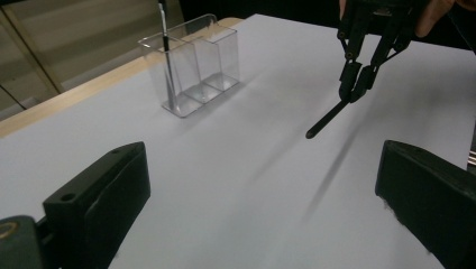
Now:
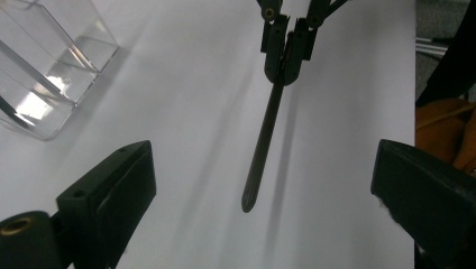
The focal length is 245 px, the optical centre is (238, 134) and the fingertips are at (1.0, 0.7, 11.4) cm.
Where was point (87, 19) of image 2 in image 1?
[230, 61]
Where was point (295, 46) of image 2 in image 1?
[361, 76]
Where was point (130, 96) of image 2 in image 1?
[239, 108]
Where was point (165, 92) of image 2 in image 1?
[262, 109]
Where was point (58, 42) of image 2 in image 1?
[211, 70]
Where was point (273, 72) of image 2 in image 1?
[344, 92]
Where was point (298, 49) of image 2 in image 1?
[362, 79]
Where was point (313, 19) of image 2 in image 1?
[375, 61]
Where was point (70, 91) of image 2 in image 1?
[203, 97]
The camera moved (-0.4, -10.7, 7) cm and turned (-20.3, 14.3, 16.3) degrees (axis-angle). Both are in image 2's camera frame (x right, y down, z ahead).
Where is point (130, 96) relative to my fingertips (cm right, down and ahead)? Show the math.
Same point in image 1: (239, 108)
Lens distortion: small
With the camera's turn undone = (239, 108) rotated by (20.3, -14.3, -16.3) degrees = (151, 21)
Shift in y = 21 - 96 = -75 px
Pixels from centre = 21 - 134 = -113 px
Depth = (focal length · move down - pixels from centre · move ahead) / shift = (245 · (-10.7) - (-113) · 7) / (-75) = (-2621.5 - (-791)) / (-75) = -1830.5 / (-75) = 24.4 cm
Right of the camera = (x - centre x) · depth / focal length = (130 - 238) · 24.4 / 245 = -10.8 cm
Down from the camera = (y - centre y) · depth / focal length = (96 - 134) · 24.4 / 245 = -3.8 cm
Offset = (right, down, depth) - fingertips = (-10.8, -3.8, 24.4) - (1.0, 0.7, 11.4) = (-11.8, -4.5, 13.0) cm
Between the fingers? no
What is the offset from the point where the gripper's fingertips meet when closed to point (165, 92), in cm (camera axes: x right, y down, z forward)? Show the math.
Same point in image 1: (262, 109)
Lens distortion: small
With the camera's turn undone = (262, 109) rotated by (20.3, -14.3, -16.3) degrees = (177, 16)
Shift in y = 16 - 92 = -76 px
Pixels from centre = 16 - 134 = -118 px
Depth = (focal length · move down - pixels from centre · move ahead) / shift = (245 · (-10.7) - (-118) · 7) / (-76) = (-2621.5 - (-826)) / (-76) = -1795.5 / (-76) = 23.6 cm
Right of the camera = (x - centre x) · depth / focal length = (165 - 238) · 23.6 / 245 = -7.0 cm
Down from the camera = (y - centre y) · depth / focal length = (92 - 134) · 23.6 / 245 = -4.0 cm
Offset = (right, down, depth) - fingertips = (-7.0, -4.0, 23.6) - (1.0, 0.7, 11.4) = (-8.0, -4.7, 12.2) cm
Between the fingers? no
